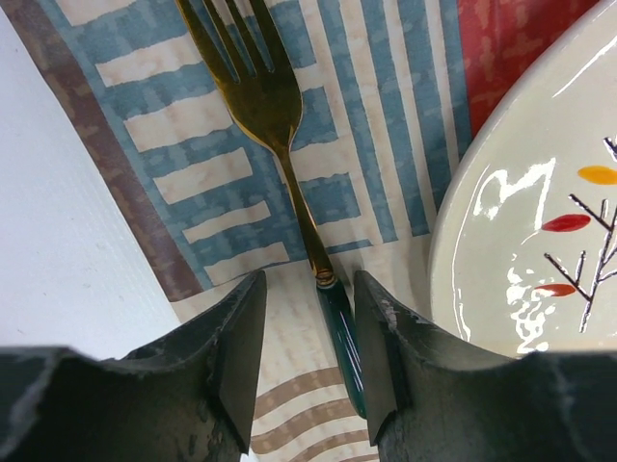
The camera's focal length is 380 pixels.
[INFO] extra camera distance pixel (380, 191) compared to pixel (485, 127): 1 inch.
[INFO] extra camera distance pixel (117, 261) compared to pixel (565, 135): 2 inches.
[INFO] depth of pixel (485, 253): 5 inches.
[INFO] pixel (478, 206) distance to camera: 5 inches.
